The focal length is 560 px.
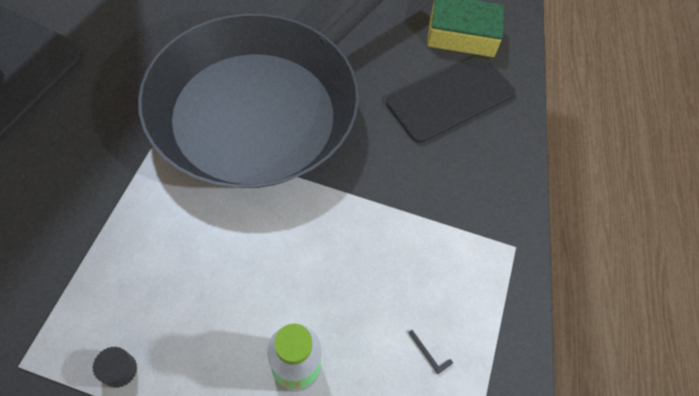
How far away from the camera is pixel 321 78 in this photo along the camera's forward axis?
68.1 cm

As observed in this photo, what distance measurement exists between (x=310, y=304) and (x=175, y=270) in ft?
0.46

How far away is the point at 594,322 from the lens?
1206mm

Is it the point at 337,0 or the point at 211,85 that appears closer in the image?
the point at 211,85

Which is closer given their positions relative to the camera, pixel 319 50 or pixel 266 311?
pixel 266 311

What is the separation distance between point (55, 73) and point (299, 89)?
0.29 metres

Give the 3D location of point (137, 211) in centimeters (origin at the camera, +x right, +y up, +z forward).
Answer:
(-22.4, -1.4, 59.1)

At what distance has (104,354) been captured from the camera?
19.54 inches

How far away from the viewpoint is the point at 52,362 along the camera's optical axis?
51.4 cm

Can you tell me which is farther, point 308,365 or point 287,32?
point 287,32

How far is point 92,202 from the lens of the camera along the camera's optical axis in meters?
0.59

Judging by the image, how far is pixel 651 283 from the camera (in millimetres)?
1258

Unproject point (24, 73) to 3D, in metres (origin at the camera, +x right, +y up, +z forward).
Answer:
(-0.383, 0.147, 0.658)

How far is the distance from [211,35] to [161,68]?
7.6 centimetres

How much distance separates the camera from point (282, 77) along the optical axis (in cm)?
68.2

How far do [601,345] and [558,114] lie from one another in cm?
60.4

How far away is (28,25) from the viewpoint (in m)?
0.69
